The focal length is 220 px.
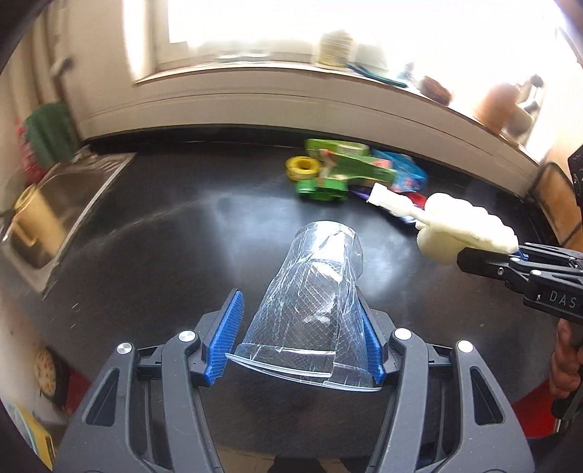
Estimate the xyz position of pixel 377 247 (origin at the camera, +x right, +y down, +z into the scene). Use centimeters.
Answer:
(12.1, 1.5, 30.3)

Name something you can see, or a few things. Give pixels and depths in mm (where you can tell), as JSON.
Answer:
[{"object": "crushed clear cup", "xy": [313, 302]}, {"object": "counter", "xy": [182, 254], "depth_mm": 272}]

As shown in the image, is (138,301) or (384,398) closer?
(384,398)

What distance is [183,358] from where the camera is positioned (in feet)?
0.209

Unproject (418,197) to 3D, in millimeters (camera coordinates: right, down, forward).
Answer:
(229, -70, 355)

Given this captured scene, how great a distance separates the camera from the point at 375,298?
25.4 centimetres

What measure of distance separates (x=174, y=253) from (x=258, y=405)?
0.214 m

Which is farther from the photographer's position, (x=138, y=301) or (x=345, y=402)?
(x=138, y=301)

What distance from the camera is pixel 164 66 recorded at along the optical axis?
373 mm

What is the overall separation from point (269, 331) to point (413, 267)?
0.270 m

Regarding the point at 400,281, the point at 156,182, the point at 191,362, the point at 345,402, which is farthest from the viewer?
the point at 156,182

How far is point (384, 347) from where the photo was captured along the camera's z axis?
71 millimetres

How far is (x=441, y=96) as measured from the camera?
31.0 centimetres

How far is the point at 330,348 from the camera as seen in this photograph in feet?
0.263

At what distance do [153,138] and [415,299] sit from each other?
2.095ft

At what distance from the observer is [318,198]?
0.351 m

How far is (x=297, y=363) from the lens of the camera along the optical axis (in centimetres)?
7.6
